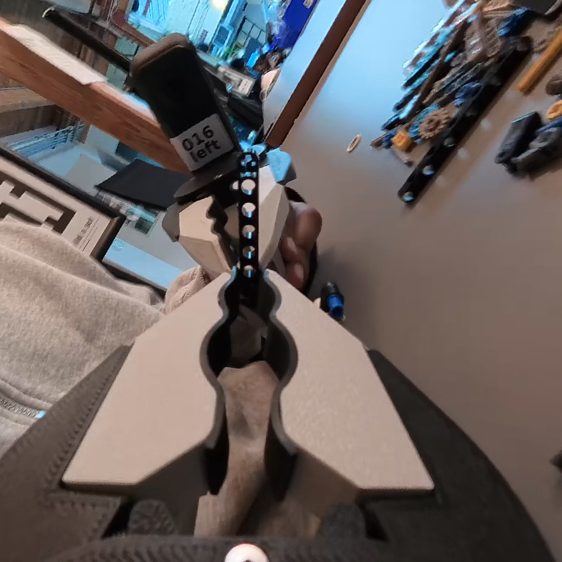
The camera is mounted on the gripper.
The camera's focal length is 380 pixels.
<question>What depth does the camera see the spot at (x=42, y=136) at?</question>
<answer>Approx. 485.9 cm.</answer>
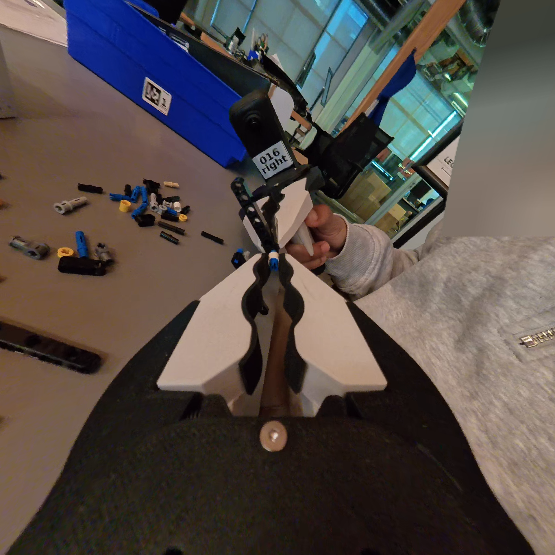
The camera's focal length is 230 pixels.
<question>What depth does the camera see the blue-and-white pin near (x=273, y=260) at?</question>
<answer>Approx. 13.9 cm.</answer>
